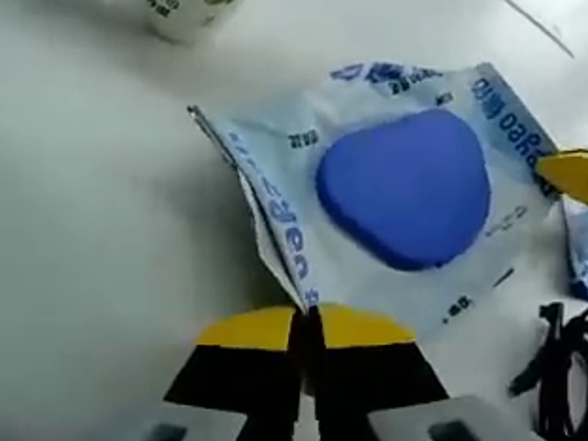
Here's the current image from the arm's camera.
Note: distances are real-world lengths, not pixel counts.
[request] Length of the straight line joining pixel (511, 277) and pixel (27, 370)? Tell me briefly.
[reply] roughly 24.1 cm
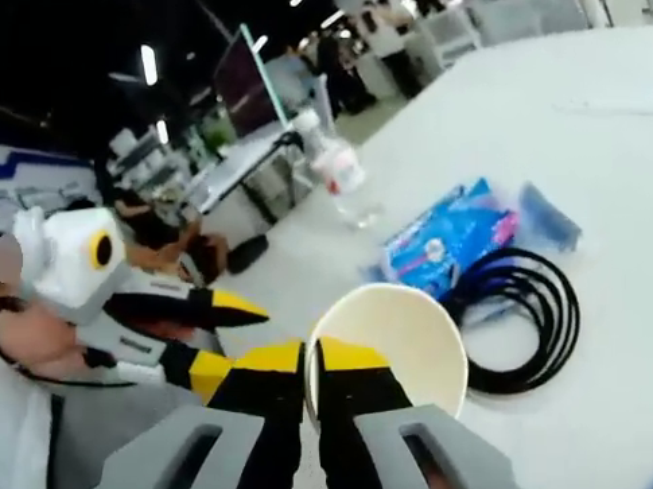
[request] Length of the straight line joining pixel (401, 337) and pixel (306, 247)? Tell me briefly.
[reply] roughly 35.1 cm
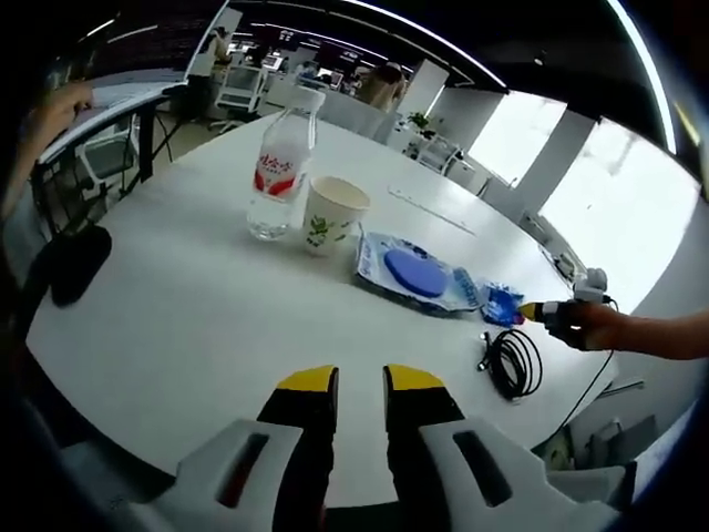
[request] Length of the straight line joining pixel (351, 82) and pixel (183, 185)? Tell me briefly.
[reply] roughly 342.4 cm
